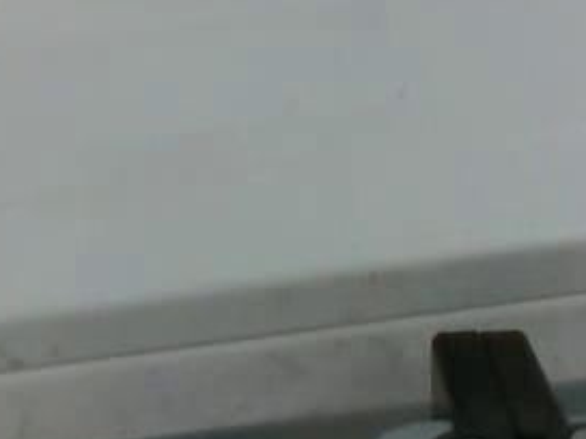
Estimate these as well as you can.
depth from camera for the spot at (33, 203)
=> approximately 8.1 in
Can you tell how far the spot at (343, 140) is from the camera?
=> approximately 8.1 in
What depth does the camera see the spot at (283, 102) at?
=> approximately 8.3 in
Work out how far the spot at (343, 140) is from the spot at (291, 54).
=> approximately 0.8 in
